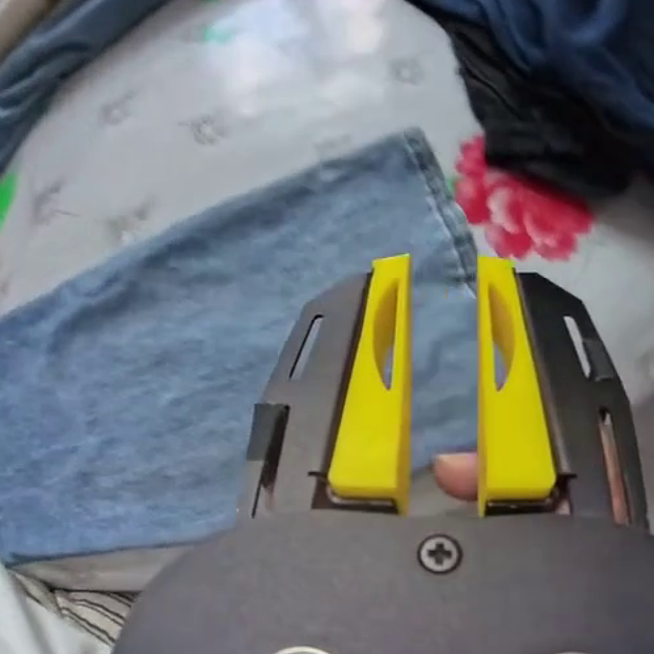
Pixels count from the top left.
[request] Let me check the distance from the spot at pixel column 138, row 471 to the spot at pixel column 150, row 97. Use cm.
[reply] 33.0 centimeters
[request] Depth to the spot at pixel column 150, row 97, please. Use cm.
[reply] 31.3 centimeters
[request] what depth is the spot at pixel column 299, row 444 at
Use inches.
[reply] 2.9 inches
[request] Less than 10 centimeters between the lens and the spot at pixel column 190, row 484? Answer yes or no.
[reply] No
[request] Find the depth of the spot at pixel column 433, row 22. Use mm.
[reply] 290 millimeters
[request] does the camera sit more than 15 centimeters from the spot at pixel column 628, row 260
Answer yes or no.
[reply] Yes
